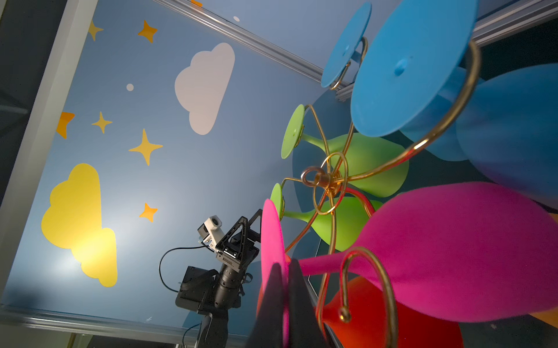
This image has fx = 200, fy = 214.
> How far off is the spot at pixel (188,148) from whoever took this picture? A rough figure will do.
69 centimetres
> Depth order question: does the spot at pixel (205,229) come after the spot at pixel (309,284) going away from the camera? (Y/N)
N
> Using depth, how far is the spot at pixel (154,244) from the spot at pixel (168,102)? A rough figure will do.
47 centimetres
